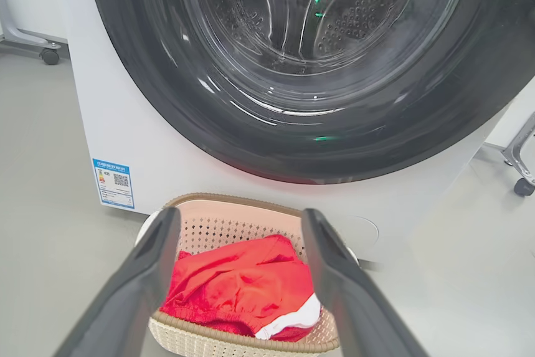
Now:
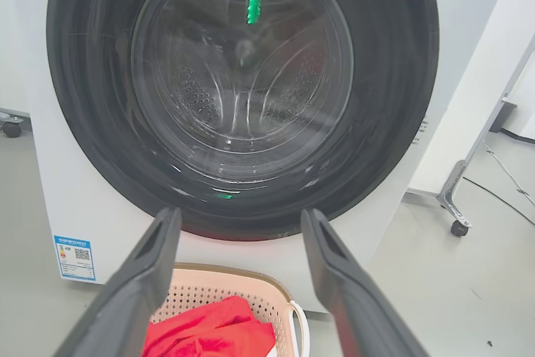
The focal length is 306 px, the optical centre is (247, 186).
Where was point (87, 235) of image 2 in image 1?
[127, 160]
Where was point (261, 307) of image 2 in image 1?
[304, 249]
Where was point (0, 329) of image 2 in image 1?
[41, 250]
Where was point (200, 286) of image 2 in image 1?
[242, 221]
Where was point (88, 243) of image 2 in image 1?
[127, 169]
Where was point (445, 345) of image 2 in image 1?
[496, 307]
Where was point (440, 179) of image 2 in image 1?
[512, 130]
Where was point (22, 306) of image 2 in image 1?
[63, 230]
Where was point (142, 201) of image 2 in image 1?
[184, 124]
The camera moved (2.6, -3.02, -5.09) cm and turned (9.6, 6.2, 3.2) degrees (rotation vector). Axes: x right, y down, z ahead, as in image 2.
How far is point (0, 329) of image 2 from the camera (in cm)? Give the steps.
Same point in image 1: (41, 250)
Lens distortion: too large to triangulate
Depth by eye ≈ 44.3 cm
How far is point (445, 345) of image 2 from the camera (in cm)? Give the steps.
Same point in image 1: (496, 307)
Lens distortion: too large to triangulate
Depth by eye ≈ 71.3 cm
